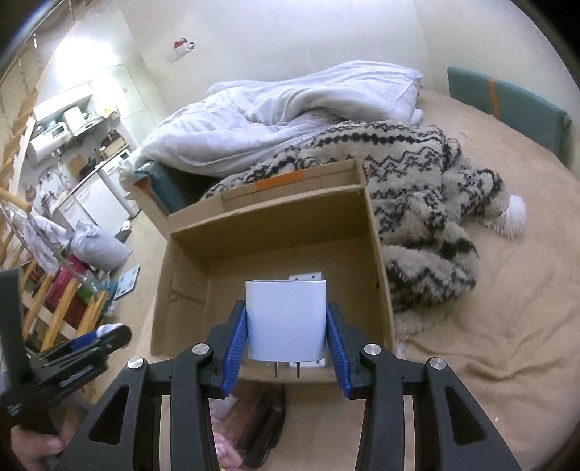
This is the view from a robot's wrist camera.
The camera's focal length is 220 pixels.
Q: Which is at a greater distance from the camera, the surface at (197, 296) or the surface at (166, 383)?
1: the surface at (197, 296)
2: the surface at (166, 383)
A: 1: the surface at (197, 296)
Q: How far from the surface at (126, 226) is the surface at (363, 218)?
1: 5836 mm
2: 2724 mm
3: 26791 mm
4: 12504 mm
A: 2: 2724 mm
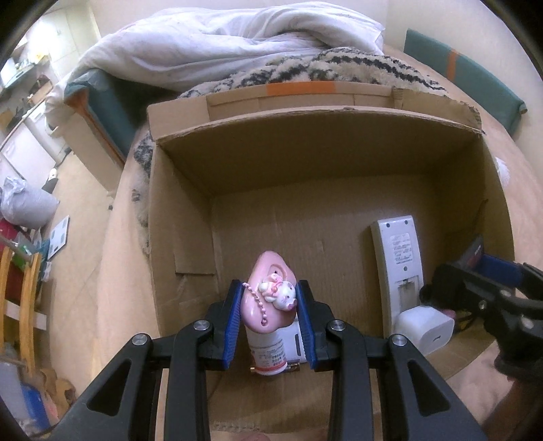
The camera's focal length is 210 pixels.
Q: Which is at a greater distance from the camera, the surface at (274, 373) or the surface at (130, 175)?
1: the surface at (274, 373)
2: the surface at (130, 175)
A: 2: the surface at (130, 175)
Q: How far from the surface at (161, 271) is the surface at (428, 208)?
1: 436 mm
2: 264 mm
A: 2: 264 mm
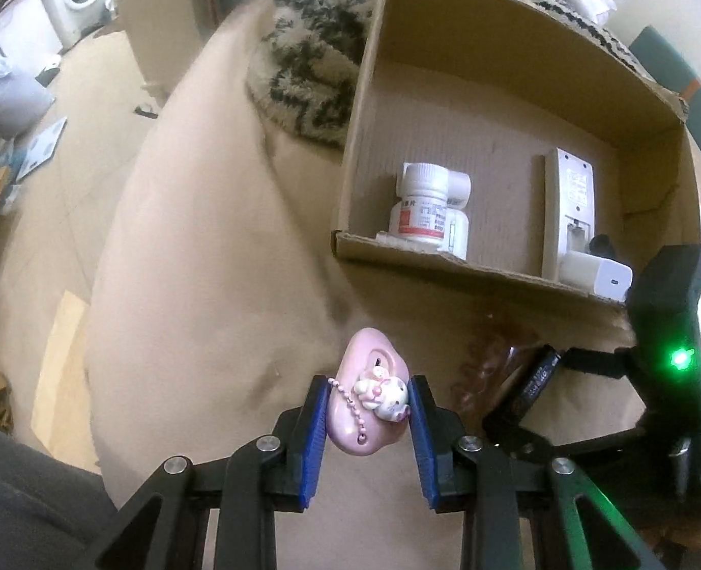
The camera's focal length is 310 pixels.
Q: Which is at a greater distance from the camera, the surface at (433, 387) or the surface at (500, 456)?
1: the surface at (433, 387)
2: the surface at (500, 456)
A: 1: the surface at (433, 387)
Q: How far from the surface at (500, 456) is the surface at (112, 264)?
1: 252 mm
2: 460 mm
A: 1: 252 mm
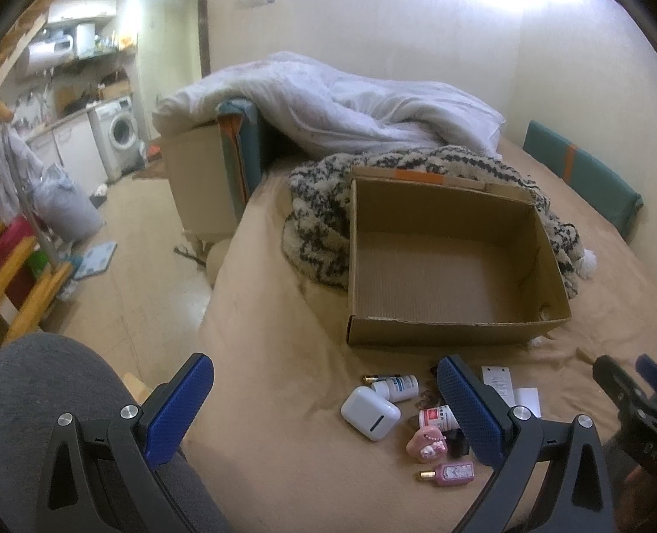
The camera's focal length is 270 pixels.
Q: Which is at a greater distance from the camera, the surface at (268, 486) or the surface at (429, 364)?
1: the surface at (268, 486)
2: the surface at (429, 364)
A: 2: the surface at (429, 364)
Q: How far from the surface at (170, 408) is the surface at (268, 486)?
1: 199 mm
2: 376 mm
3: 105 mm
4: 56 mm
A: 1: 199 mm
